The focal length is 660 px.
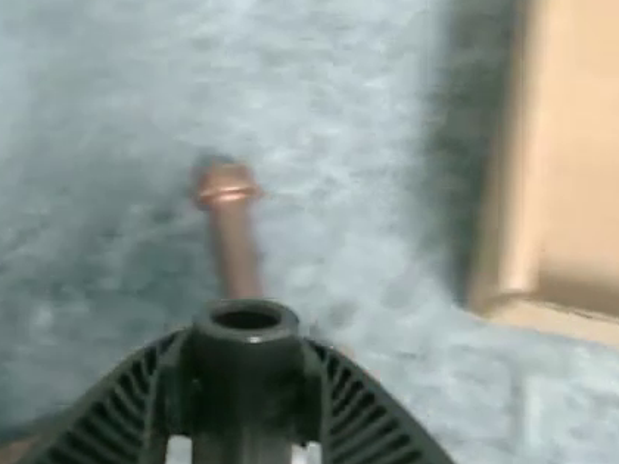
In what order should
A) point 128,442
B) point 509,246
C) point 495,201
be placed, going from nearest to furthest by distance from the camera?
1. point 128,442
2. point 509,246
3. point 495,201

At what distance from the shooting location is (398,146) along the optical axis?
20.7 cm

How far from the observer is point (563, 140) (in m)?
0.202

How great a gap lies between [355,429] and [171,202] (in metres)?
0.122

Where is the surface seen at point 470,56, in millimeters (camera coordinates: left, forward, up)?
(-51, 213, 56)

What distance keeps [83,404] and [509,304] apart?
10.2 cm

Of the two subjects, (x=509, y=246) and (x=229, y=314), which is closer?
(x=229, y=314)

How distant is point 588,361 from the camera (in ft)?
0.614

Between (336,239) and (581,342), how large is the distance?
74 millimetres

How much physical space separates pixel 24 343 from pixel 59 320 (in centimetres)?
1.2

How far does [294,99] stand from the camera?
213 millimetres

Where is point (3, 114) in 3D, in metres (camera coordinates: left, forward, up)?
(0.101, 0.216, 0.039)

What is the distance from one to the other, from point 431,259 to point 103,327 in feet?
0.325

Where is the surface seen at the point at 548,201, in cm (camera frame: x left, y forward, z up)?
(-7.0, 19.7, 0.9)

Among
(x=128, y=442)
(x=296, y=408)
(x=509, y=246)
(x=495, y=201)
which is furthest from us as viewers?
(x=495, y=201)

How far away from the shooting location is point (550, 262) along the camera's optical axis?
19.2 centimetres

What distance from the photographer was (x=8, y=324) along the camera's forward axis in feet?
0.648

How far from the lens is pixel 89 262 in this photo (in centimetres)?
20.1

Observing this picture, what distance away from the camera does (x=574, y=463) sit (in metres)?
0.180

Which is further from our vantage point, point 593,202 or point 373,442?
point 593,202

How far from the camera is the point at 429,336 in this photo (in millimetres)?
191

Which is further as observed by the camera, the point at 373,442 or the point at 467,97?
the point at 467,97

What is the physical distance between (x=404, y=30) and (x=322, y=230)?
72 mm
